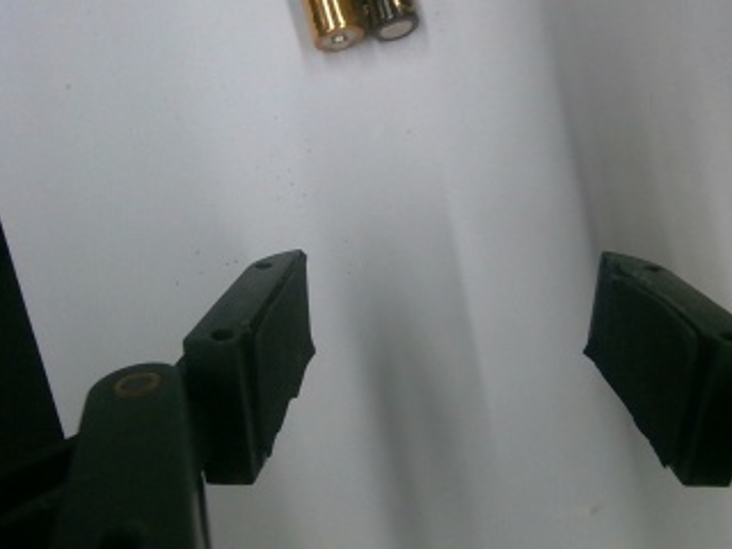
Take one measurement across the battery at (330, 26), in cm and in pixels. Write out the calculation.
True size: about 1.5 cm
Opposite edges: (309, 26), (364, 26)
Size in pixels = 364 - 309 = 55 px
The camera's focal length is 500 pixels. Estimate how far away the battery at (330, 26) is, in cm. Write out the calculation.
Distance = focal length * true size / size in pixels = 500 * 1.5 / 55 = 13.6 cm
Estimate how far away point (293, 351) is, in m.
0.09
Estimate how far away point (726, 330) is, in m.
0.07
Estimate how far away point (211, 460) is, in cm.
7.2
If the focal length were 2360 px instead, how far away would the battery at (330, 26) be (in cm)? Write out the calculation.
Distance = focal length * true size / size in pixels = 2360 * 1.5 / 55 = 64.4 cm
